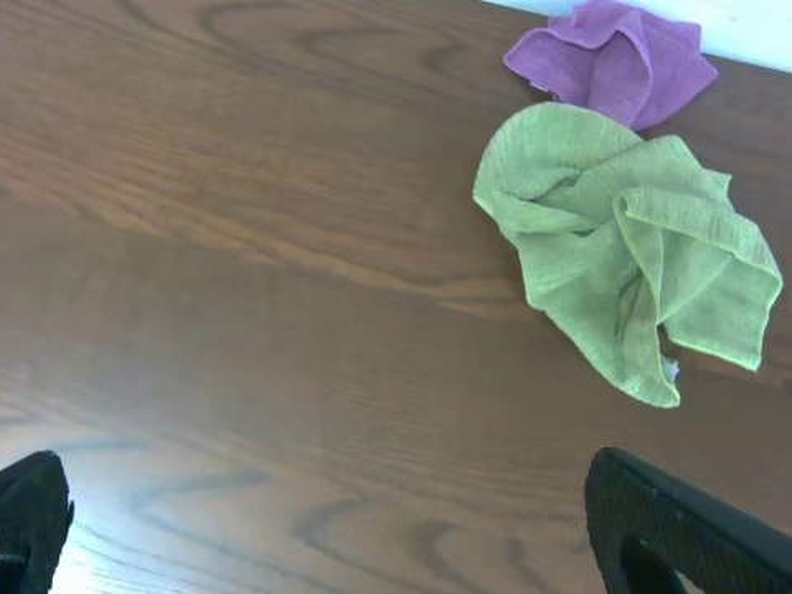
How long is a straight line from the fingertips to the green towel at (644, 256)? 43.2 centimetres
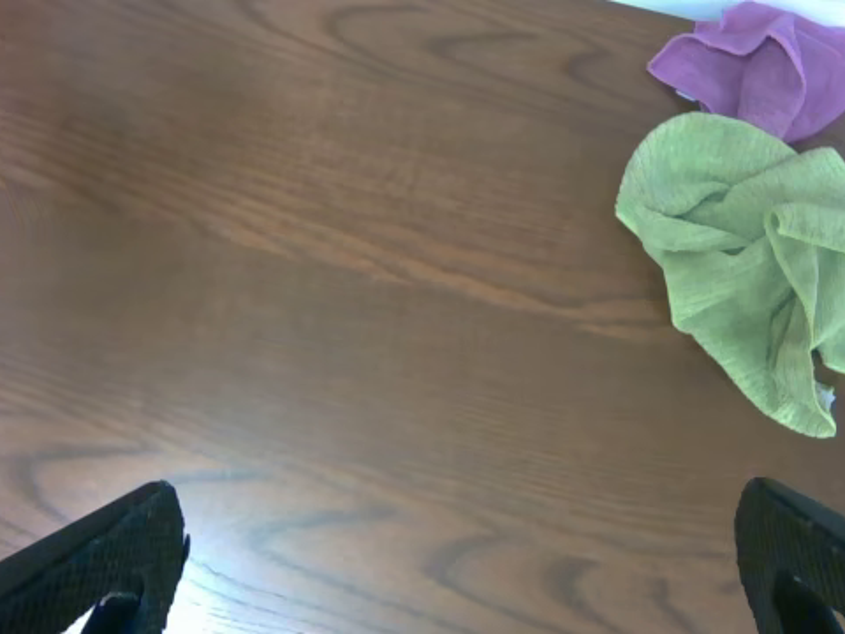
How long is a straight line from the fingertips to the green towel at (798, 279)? 43.3 centimetres
